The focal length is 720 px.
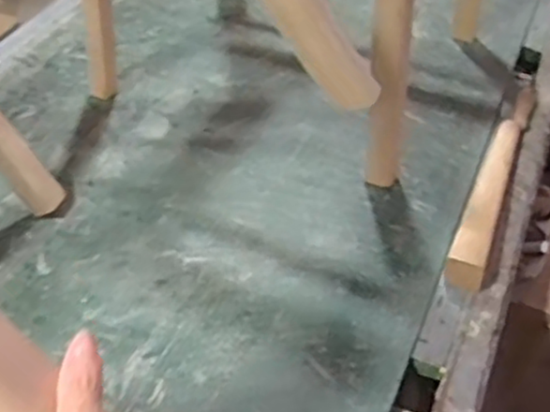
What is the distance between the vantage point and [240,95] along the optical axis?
1.17 m

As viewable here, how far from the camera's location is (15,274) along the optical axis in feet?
2.91

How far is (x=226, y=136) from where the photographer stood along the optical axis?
1083 mm

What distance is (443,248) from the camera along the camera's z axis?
920 mm

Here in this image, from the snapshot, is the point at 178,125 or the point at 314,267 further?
the point at 178,125

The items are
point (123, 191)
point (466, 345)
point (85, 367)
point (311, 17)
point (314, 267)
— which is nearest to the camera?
point (85, 367)

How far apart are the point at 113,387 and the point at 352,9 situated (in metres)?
0.89

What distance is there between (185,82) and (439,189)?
46.4 cm

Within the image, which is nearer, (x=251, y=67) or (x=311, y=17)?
(x=311, y=17)

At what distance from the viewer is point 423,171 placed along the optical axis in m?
1.03

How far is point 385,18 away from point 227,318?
0.41 m

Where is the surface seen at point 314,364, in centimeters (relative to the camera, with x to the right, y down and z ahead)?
(4.3, 17.4, 79.3)

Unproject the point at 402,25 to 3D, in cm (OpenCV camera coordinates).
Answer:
(15.3, -21.7, 87.3)

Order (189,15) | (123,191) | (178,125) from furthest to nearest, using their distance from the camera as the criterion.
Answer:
(189,15) → (178,125) → (123,191)

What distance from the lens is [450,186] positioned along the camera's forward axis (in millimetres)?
1015

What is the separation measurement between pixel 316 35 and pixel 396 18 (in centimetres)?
27.3

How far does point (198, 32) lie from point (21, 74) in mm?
325

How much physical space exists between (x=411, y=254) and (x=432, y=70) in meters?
0.43

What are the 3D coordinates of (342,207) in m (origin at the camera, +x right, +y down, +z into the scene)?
(0.092, 0.002, 0.986)

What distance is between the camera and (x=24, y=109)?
1.16 m

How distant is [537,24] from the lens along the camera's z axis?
4.479 feet

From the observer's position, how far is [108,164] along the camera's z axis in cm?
104.4

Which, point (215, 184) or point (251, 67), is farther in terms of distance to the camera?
point (251, 67)
